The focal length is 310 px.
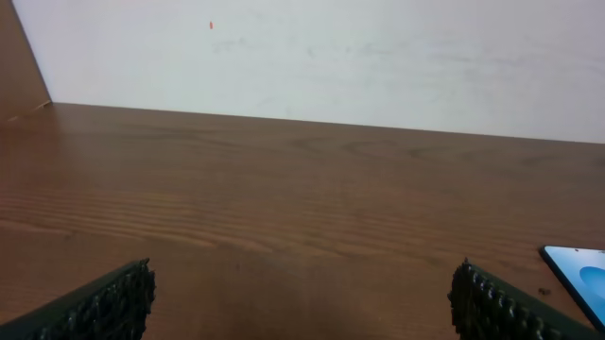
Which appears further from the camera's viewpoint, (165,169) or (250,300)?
(165,169)

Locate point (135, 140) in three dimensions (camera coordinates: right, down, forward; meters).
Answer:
(-0.284, -0.051, 0.511)

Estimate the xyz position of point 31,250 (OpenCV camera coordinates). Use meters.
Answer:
(-0.275, 0.081, 0.305)

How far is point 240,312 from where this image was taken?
26.3 centimetres

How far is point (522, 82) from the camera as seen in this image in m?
0.560

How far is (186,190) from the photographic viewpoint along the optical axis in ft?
1.324

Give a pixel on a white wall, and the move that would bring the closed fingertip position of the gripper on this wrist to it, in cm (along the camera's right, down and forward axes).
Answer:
[312, 57], offset (1.4, -24.0, 46.4)

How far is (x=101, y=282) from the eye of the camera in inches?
2.94

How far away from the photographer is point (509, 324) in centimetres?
7.0

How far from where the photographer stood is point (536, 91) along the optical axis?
0.566m

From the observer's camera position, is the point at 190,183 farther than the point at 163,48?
No

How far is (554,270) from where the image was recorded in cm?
31.7

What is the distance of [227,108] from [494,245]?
1.667ft

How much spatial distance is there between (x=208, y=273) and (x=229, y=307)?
0.044 m

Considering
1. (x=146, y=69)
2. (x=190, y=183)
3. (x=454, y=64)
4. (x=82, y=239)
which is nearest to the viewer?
(x=82, y=239)

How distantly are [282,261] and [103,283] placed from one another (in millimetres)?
249

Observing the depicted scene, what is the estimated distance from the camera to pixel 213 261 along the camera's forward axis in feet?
1.009

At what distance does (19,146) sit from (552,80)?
0.909 m
